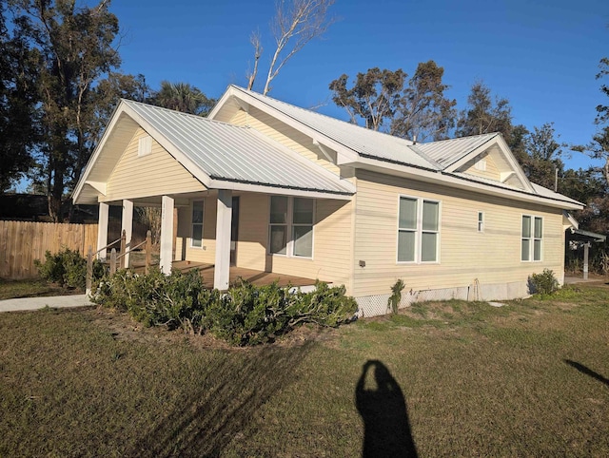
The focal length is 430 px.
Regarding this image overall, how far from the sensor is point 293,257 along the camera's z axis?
35.0 ft

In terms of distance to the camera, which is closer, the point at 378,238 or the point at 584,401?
the point at 584,401

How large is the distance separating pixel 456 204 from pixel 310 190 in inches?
216

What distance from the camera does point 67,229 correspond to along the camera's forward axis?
49.7 ft

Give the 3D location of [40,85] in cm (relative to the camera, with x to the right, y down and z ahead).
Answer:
(-1415, -768, 2330)

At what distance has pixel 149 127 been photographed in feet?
29.9

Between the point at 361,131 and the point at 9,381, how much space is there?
10715mm

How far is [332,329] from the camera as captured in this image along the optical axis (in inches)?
334

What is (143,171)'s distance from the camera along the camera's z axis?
34.1 feet

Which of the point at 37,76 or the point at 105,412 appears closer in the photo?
the point at 105,412

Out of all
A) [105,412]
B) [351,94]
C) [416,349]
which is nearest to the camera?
[105,412]

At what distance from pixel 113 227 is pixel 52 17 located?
40.6ft

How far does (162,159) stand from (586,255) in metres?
22.3

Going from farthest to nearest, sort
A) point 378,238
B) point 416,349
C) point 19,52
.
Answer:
point 19,52
point 378,238
point 416,349

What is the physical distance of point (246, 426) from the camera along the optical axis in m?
4.23

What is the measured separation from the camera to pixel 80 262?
12.2 m

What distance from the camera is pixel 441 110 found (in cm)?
3931

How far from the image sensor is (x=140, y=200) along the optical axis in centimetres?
1237

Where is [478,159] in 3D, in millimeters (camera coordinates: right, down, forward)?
(5294, -2132, 13250)

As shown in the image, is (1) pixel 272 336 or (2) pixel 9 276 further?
(2) pixel 9 276

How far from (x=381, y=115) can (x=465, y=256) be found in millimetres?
28592

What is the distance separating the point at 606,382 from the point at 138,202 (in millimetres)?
11939

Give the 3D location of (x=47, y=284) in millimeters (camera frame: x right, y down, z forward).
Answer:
(-7804, 1688, 13180)
